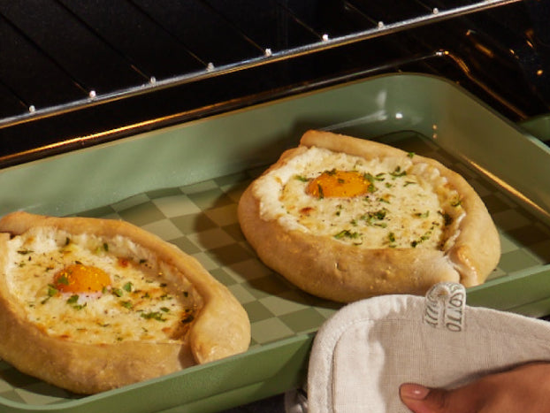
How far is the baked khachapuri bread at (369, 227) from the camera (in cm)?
157.3
